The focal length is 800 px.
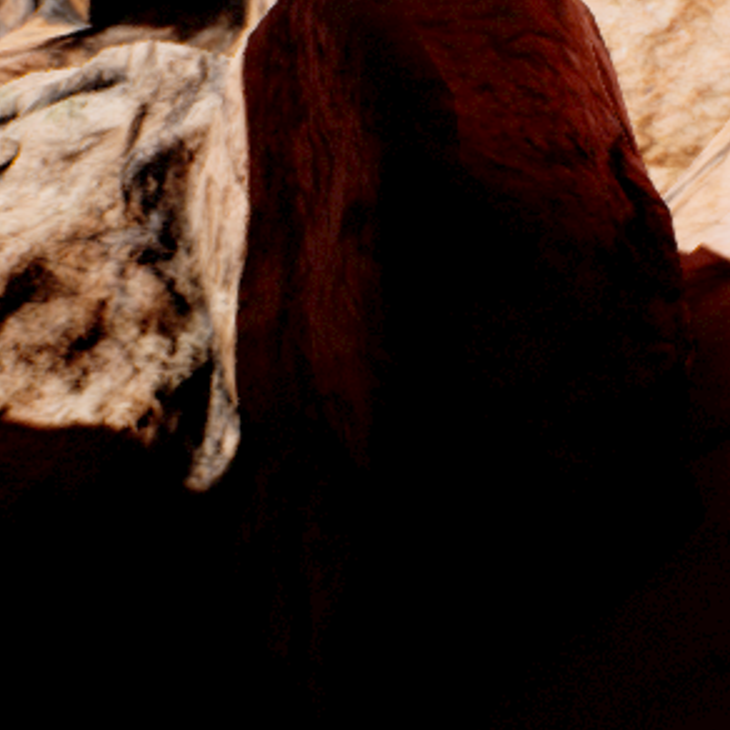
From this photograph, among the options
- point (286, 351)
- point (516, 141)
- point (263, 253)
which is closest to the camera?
point (516, 141)

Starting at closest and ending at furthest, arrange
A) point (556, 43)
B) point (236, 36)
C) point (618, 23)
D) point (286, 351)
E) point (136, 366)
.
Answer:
1. point (556, 43)
2. point (286, 351)
3. point (136, 366)
4. point (618, 23)
5. point (236, 36)

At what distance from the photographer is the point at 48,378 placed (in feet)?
19.8

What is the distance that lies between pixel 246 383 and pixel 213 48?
1259 cm

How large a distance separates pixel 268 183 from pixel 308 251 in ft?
3.08

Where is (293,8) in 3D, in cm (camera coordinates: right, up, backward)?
(-42, 213, -465)

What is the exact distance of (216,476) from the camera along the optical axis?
6.01 meters

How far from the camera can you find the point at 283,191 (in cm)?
506

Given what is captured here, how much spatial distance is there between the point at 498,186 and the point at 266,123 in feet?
8.29

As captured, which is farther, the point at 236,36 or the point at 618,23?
the point at 236,36

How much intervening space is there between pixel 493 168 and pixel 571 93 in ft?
2.29

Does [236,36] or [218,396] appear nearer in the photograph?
[218,396]

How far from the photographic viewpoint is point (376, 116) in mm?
3338

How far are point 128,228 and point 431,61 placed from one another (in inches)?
153

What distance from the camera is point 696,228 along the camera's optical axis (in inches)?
311

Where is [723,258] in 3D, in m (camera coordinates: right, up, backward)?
(3.02, 0.89, -6.30)

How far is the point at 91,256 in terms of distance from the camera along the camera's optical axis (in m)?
6.58

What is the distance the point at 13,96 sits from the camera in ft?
31.8

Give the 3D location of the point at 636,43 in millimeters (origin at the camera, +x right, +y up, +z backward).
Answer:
(4023, 4802, -10951)

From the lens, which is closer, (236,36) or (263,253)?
(263,253)

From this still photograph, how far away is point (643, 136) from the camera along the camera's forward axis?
34.1 ft

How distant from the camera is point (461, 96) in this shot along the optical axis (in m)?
3.28

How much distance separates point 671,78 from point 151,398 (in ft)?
28.0
